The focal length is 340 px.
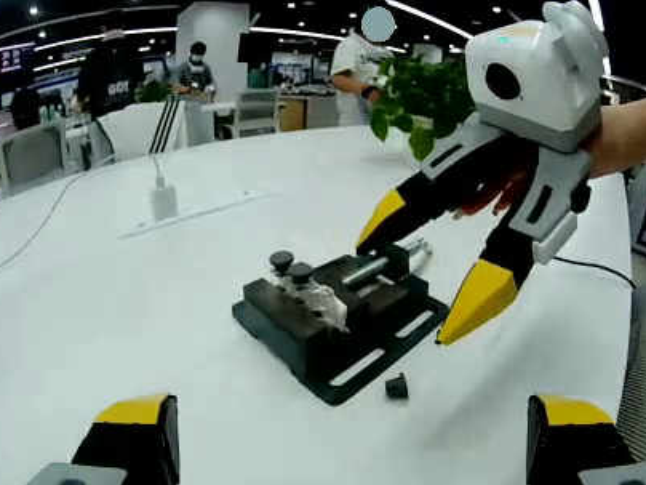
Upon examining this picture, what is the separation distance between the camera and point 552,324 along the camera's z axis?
281 millimetres

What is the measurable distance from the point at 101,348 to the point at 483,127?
0.353m

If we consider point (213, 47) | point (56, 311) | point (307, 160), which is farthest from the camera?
point (213, 47)

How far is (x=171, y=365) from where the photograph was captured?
9.31 inches

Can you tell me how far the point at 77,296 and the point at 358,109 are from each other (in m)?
1.649

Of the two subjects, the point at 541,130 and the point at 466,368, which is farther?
the point at 466,368

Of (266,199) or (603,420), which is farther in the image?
(266,199)

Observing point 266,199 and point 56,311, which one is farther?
point 266,199

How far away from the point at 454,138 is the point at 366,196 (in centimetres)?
40.4

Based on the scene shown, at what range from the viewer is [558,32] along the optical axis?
12.0cm

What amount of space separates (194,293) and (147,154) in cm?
91.9

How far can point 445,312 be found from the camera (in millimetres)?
295

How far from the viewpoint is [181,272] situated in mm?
366

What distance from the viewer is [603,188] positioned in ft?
2.801

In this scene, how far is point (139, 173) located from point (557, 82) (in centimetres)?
92.5

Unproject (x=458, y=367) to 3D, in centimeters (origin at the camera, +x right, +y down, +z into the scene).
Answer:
(10.6, 9.9, 24.0)

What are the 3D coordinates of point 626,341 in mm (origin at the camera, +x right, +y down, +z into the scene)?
(324, 104, 243)

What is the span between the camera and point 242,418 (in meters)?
0.199

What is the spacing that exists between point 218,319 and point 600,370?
35.9 cm

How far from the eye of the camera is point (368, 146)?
3.566 ft

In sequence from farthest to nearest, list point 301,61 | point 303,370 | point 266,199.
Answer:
point 301,61
point 266,199
point 303,370

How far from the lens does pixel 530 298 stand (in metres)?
0.325

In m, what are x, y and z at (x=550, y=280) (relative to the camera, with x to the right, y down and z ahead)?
(0.287, 0.046, 0.358)
